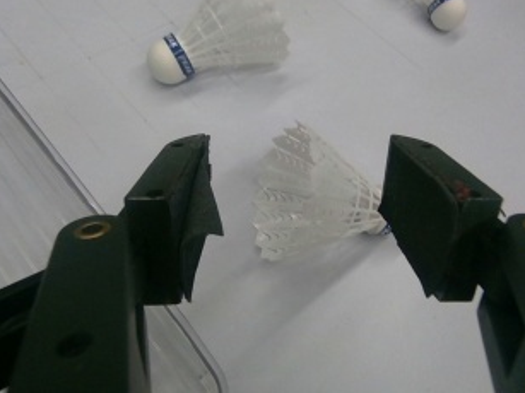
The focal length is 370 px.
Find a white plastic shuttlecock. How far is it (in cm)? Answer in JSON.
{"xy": [231, 36], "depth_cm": 22.1}
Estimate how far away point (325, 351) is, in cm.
17.3
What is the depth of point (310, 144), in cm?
15.7
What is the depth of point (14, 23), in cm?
23.4
